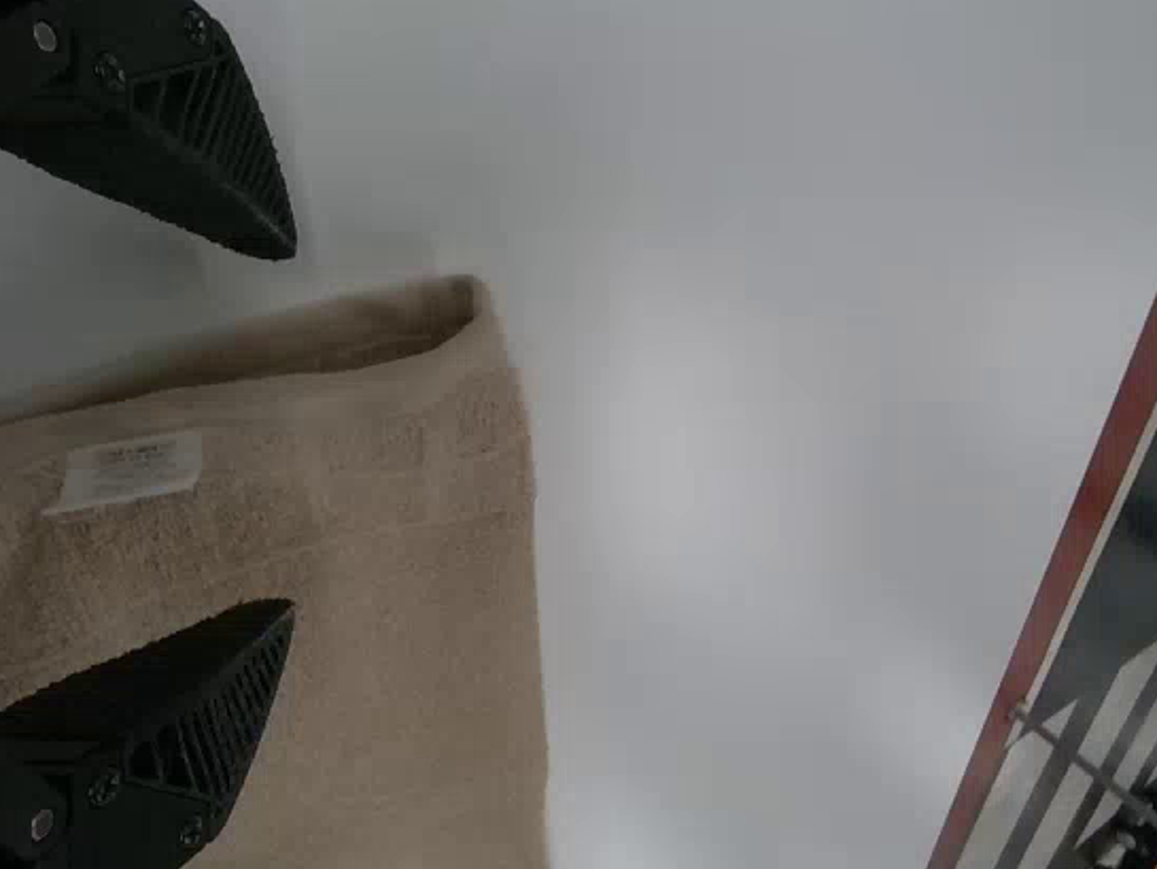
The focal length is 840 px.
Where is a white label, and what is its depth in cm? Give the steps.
Location: (128, 472)
Edges: (118, 443), (127, 502)
Size in pixels = sqrt((127 - 118)^2 + (502 - 443)^2) = 60 px
Actual size: about 1.3 cm
Distance = focal length * actual size / size in pixels = 840 * 1.3 / 60 = 18.2 cm
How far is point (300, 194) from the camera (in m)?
0.200
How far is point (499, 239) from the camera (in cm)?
23.5
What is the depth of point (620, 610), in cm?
34.2
